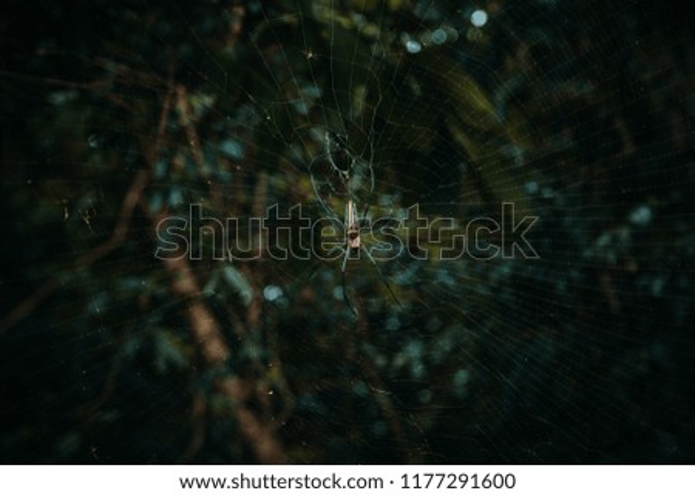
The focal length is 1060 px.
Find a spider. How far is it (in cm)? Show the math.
Pixel: (351, 187)
Edge pixels: (335, 133), (355, 314)
Span in the image = √((355 - 335)² + (314 - 133)²) = 182 px
Actual span ≈ 12.5 cm
Depth = focal length · actual span / span in the image = 1060 · 12.5 / 182 = 72.8 cm
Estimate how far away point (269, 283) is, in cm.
75.1
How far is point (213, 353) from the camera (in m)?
0.73
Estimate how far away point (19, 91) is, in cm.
68.0
